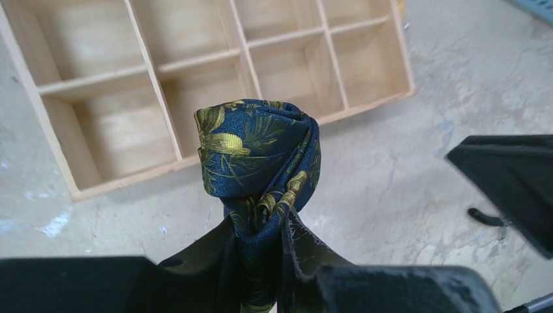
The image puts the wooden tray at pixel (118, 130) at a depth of 25.1 centimeters.
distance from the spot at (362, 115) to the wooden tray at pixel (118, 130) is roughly 25.1 centimeters
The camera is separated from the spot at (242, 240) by 9.5 centimeters.
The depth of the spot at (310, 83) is 30.0 centimeters.
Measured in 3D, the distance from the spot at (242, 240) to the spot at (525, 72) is 48.5 centimeters.
